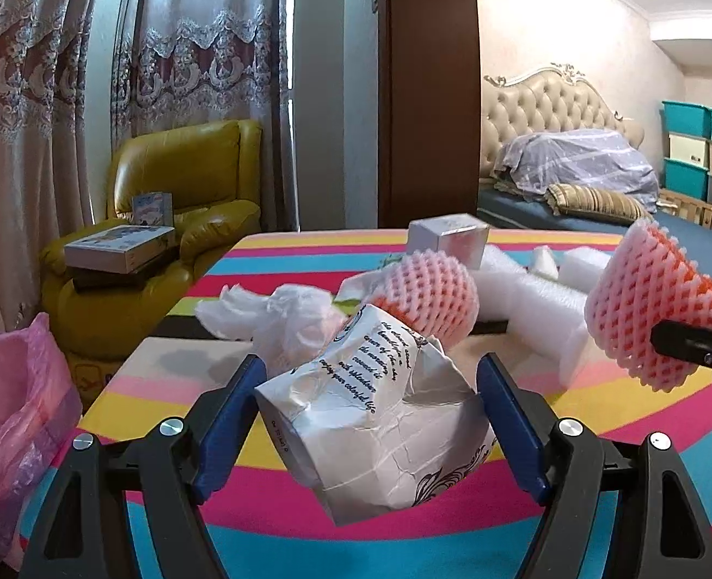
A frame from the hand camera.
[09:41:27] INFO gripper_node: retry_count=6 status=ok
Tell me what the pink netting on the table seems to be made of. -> It seems to be made of soft plastic foam.
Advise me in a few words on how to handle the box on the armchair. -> Keep it level and support its base.
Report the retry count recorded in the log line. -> 6 retries
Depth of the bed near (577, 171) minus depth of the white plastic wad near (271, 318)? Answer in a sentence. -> My estimate is 1277 millimetres.
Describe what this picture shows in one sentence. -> A two-fingered gripper holds a crumpled piece of printed paper over a colorful striped table scattered with packing material, with an armchair and a bed in the background.
